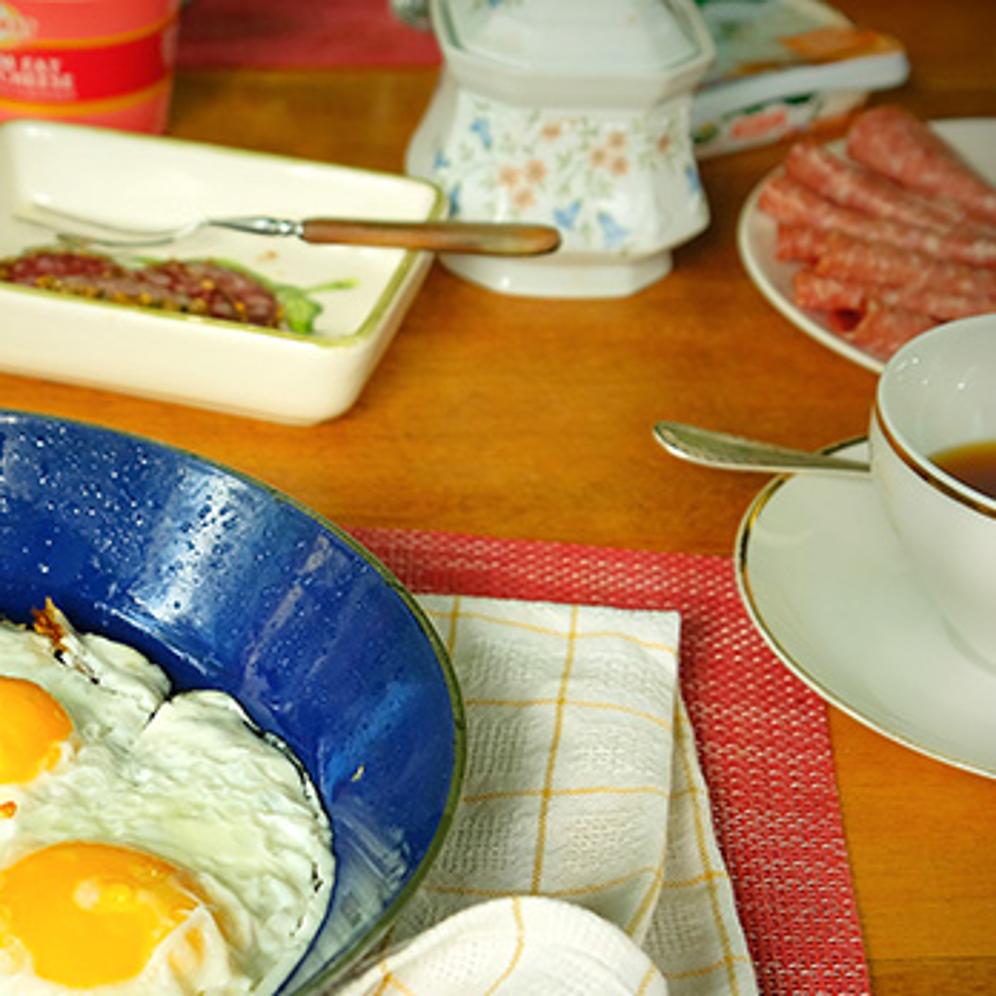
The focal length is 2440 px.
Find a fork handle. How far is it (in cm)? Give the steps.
Location: (433, 236)
Edge pixels: (301, 230), (559, 238)
Apparent span = √((559 - 301)² + (238 - 230)²) = 258 px
Real span ≈ 7.8 cm
Distance = focal length · real span / apparent span = 2440 · 7.8 / 258 = 73.8 cm
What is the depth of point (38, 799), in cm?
56.9
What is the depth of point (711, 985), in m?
0.56
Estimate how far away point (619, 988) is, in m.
0.54
